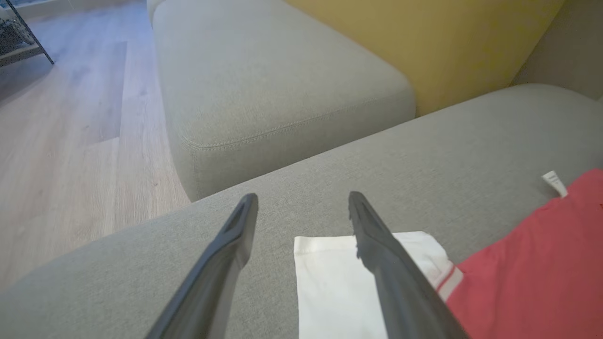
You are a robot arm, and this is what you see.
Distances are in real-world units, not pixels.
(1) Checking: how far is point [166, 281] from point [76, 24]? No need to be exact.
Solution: 299 centimetres
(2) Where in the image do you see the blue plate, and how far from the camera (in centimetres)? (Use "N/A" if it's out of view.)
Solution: N/A
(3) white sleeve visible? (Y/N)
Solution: Y
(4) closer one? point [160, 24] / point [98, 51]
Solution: Point [160, 24]
